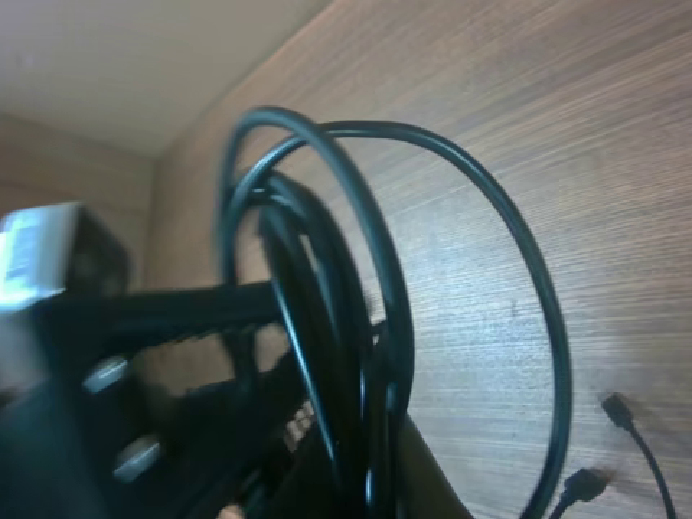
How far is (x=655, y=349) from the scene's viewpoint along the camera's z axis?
9.71 inches

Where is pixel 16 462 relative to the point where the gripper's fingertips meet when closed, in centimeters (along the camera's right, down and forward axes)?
(-7.2, 0.7, 0.3)

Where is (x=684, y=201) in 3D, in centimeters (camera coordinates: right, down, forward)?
(18.6, -3.2, 24.6)

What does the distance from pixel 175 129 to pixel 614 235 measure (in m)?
0.741

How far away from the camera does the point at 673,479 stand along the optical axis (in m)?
0.232

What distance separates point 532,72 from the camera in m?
0.328

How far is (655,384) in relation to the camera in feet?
0.802

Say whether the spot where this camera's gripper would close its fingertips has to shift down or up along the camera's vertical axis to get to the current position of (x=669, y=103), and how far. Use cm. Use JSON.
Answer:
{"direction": "up", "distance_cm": 12.5}

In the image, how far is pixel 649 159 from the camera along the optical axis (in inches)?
10.30

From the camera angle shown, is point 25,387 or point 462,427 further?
point 462,427

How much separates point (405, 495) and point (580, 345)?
0.256 meters

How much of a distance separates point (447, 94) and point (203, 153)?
477mm

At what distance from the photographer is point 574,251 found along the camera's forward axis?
0.288m

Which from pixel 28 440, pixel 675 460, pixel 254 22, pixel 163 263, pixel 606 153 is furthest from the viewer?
pixel 163 263

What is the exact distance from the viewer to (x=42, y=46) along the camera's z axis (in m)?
0.626

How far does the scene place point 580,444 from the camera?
0.882 ft

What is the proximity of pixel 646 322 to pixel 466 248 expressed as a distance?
0.132 meters

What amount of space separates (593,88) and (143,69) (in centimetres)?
60.6

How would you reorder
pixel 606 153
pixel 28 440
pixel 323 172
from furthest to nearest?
1. pixel 323 172
2. pixel 606 153
3. pixel 28 440

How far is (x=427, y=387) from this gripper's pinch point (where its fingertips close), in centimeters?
27.8

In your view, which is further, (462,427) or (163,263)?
(163,263)

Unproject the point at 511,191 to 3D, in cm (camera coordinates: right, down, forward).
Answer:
(11.8, -4.9, 32.8)

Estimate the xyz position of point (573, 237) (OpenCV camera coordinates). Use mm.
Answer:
(145, -14, 290)

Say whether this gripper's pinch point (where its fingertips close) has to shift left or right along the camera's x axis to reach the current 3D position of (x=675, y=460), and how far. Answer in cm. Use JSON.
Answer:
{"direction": "right", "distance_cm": 16.7}

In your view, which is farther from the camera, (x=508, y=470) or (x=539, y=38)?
(x=539, y=38)

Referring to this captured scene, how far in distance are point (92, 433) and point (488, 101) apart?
1.119 feet

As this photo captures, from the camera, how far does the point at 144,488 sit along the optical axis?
9.7 cm
